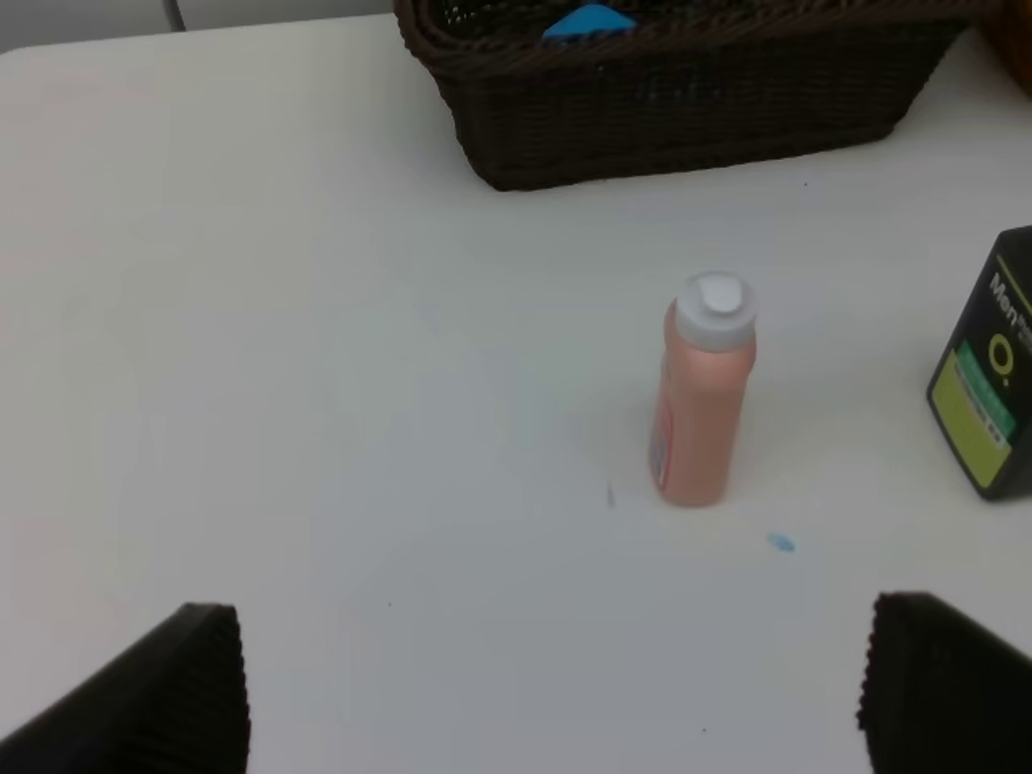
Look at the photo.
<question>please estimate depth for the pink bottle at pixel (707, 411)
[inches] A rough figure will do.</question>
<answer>14</answer>
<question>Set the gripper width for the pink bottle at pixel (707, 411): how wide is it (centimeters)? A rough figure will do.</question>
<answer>3</answer>
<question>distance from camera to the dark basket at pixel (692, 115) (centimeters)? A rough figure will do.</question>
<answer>53</answer>
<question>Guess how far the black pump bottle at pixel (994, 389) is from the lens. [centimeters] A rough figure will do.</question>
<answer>39</answer>
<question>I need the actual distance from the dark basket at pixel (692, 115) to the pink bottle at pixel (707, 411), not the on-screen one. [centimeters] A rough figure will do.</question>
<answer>23</answer>
